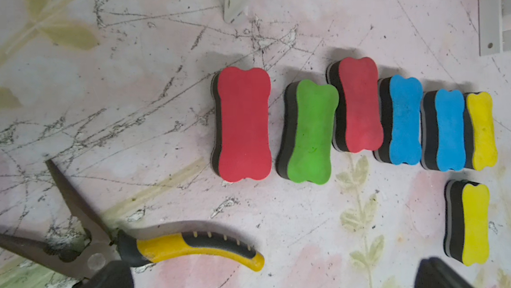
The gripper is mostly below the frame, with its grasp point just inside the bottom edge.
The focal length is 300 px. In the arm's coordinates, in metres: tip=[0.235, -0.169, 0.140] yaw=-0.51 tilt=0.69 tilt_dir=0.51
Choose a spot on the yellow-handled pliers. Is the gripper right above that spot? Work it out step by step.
Yellow-handled pliers: pixel (193, 245)
Going straight down, the gripper lands at: (202, 201)
Gap right in the picture: about -0.008 m
Gap up in the picture: about -0.023 m
Picture right, in the arm's axes = (cos(yaw), sin(yaw)) = (cos(-0.51), sin(-0.51)) = (0.873, -0.488)
Picture up, in the arm's axes = (-sin(yaw), cos(yaw)) = (0.488, 0.873)
Move = gap right * picture right + gap up * picture up = -0.008 * (0.873, -0.488) + (-0.023) * (0.488, 0.873) = (-0.018, -0.016) m
Goal = tip + move = (0.235, -0.169) + (-0.018, -0.016) = (0.217, -0.185) m
Distance to move = sqrt((-0.018)^2 + (-0.016)^2) = 0.024 m
Lined up (within 0.02 m)? 0.024 >= 0.02, so no
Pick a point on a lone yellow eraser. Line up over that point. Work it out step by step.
Lone yellow eraser: pixel (474, 223)
Going straight down, the gripper lands at: (202, 201)
Gap right in the picture: about 0.255 m
Gap up in the picture: about -0.036 m
Picture right, in the arm's axes = (cos(yaw), sin(yaw)) = (cos(-0.51), sin(-0.51)) = (0.873, -0.488)
Picture up, in the arm's axes = (-sin(yaw), cos(yaw)) = (0.488, 0.873)
Move = gap right * picture right + gap up * picture up = 0.255 * (0.873, -0.488) + (-0.036) * (0.488, 0.873) = (0.205, -0.156) m
Goal = tip + move = (0.235, -0.169) + (0.205, -0.156) = (0.440, -0.325) m
Distance to move = sqrt(0.205^2 + (-0.156)^2) = 0.258 m
Lined up to begin with (within 0.02 m)? 0.258 >= 0.02, so no
